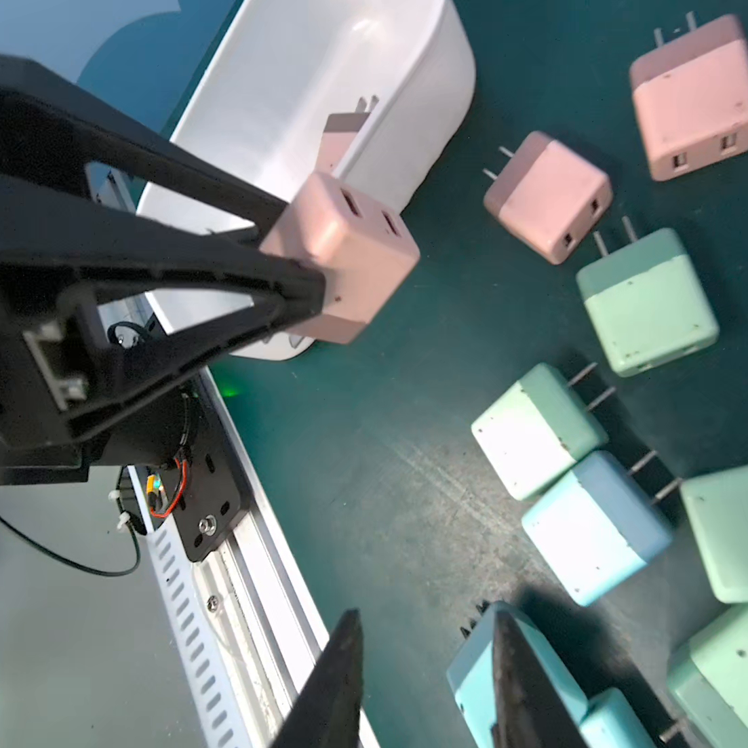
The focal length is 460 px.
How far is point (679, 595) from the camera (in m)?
0.18
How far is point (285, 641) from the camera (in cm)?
28.5
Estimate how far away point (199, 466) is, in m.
0.34
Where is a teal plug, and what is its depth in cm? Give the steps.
Pixel: (640, 289)
Edge pixels: (623, 247), (670, 360)
Span in the image = sqrt((670 - 623)**2 + (360 - 247)**2) = 122 px
True span ~ 4.8 cm
Distance = focal length * true span / span in the image = 460 * 4.8 / 122 = 18.1 cm
